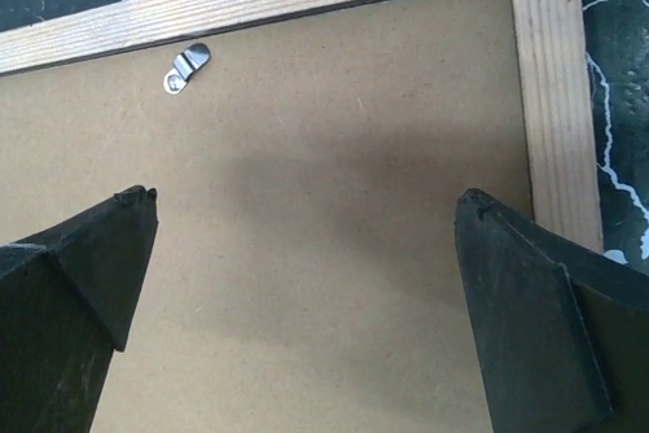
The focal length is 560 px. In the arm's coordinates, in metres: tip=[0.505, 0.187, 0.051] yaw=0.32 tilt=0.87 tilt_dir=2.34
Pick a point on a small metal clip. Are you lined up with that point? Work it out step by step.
Small metal clip: pixel (193, 57)
Where the gripper would land, going straight down: (345, 180)
Gap right in the image ≈ -0.055 m
Gap up in the image ≈ 0.038 m
Image right, in the arm's axes = (cos(yaw), sin(yaw)) = (cos(0.32), sin(0.32)) = (0.949, 0.315)
Image up, in the arm's axes = (-sin(yaw), cos(yaw)) = (-0.315, 0.949)
Move = gap right · image right + gap up · image up = -0.055 · (0.949, 0.315) + 0.038 · (-0.315, 0.949) = (-0.064, 0.019) m
New position = tip + move = (0.505, 0.187) + (-0.064, 0.019) = (0.441, 0.206) m
Length of the move = √((-0.064)² + 0.019²) = 0.067 m
Lined up (within 0.02 m)? 0.067 ≥ 0.02, so no
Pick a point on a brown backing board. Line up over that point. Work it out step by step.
Brown backing board: pixel (346, 116)
Where the gripper would land, going straight down: (345, 180)
Gap right in the image ≈ 0.000 m
Gap up in the image ≈ 0.020 m
Image right, in the arm's axes = (cos(yaw), sin(yaw)) = (cos(0.32), sin(0.32)) = (0.949, 0.315)
Image up, in the arm's axes = (-sin(yaw), cos(yaw)) = (-0.315, 0.949)
Move = gap right · image right + gap up · image up = 0.000 · (0.949, 0.315) + 0.020 · (-0.315, 0.949) = (-0.006, 0.019) m
New position = tip + move = (0.505, 0.187) + (-0.006, 0.019) = (0.499, 0.206) m
Length of the move = √((-0.006)² + 0.019²) = 0.01992 m
Lined up to begin with (within 0.02 m)? 0.01992 < 0.02, so yes
